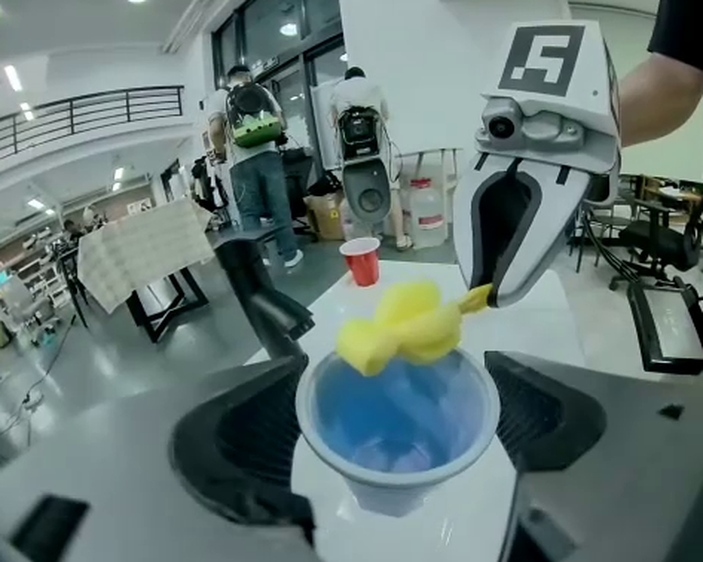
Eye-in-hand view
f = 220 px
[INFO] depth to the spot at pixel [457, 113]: 167.9 cm
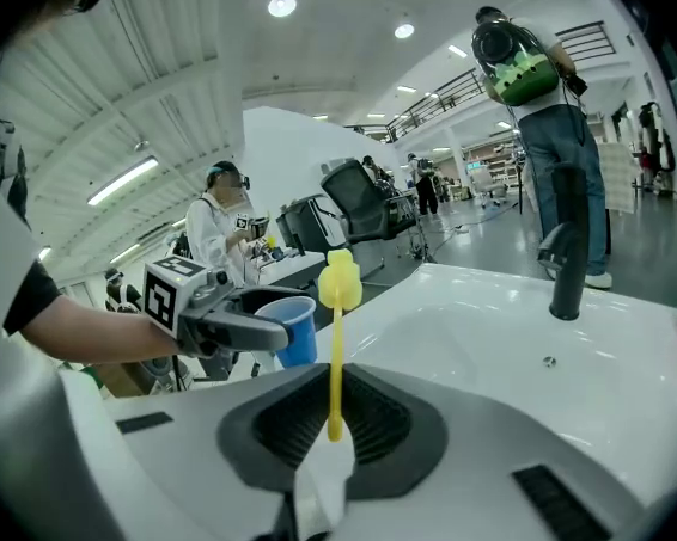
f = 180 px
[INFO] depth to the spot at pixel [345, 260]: 14.5 cm
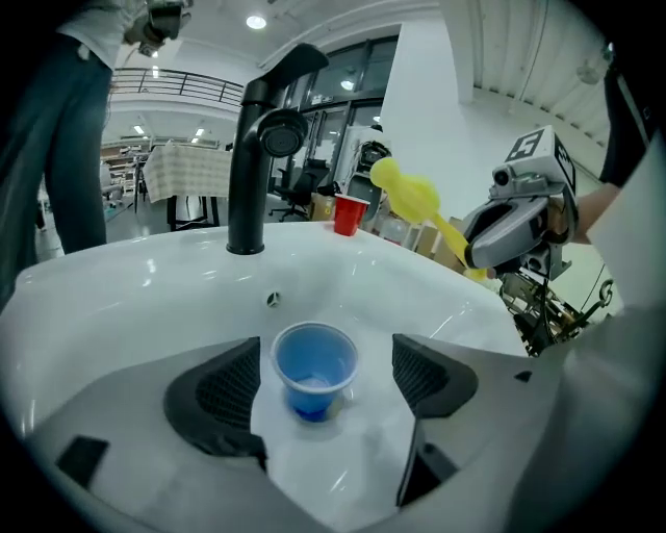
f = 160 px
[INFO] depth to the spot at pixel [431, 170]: 176.8 cm
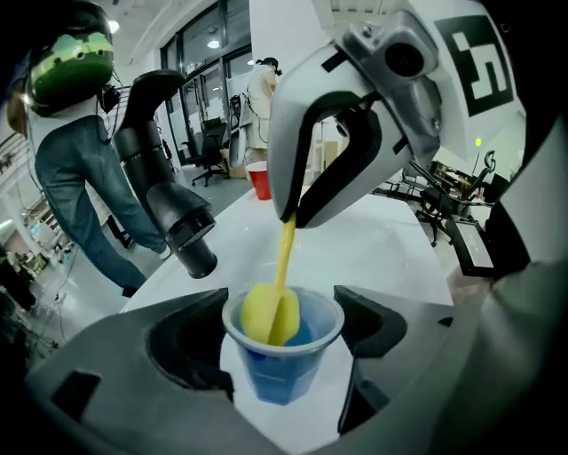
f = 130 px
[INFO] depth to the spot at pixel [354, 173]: 8.0 cm
